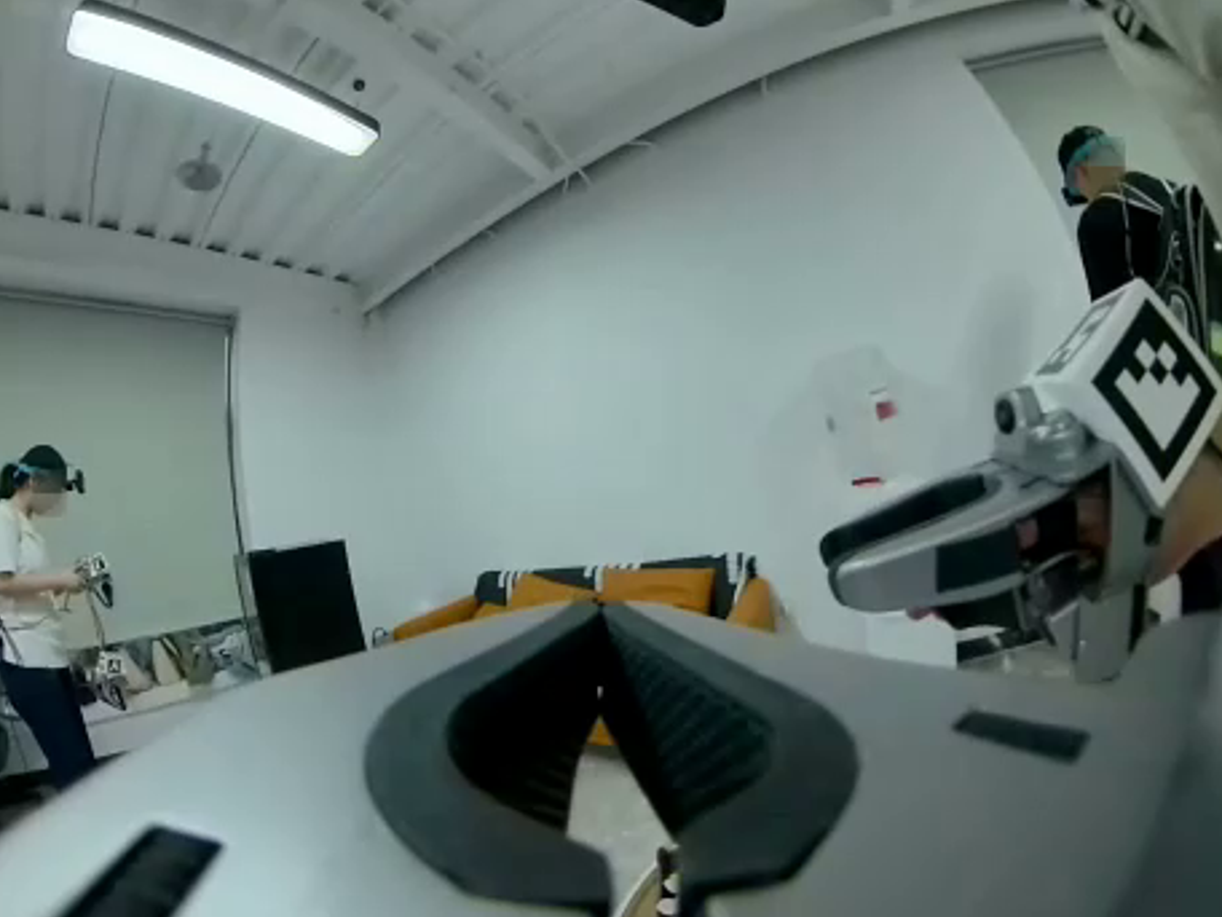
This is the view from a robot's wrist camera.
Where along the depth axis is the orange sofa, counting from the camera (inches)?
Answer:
63.7 inches.
